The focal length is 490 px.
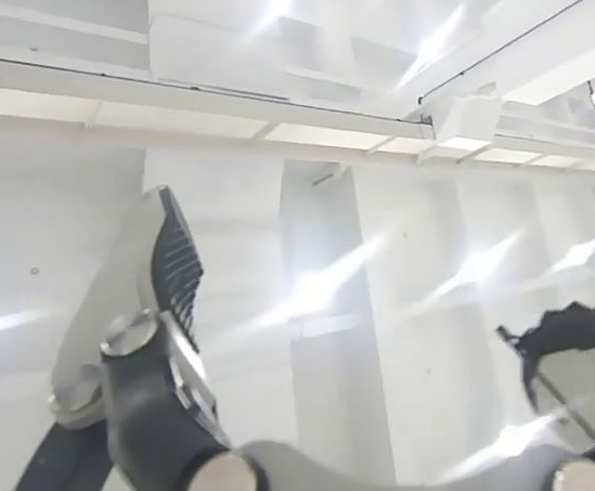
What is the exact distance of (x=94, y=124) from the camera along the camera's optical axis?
18.180 feet

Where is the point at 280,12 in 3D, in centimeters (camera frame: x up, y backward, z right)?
(287.0, -568.4, -20.1)

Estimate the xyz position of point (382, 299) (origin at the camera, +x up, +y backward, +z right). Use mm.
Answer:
(-636, -6282, 1135)

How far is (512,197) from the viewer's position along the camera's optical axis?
709.5 cm

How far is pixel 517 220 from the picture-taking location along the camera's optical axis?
7.04 m

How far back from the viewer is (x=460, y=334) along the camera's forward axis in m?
6.44

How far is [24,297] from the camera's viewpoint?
542.5cm

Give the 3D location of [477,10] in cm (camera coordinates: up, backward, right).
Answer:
(359.7, -648.7, 272.6)

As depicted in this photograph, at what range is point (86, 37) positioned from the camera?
5468mm

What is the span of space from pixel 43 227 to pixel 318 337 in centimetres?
326.1

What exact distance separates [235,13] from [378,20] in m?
2.01

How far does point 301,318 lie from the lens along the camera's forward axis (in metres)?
6.56

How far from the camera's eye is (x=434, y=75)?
21.073 feet

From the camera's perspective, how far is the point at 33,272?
17.883 ft
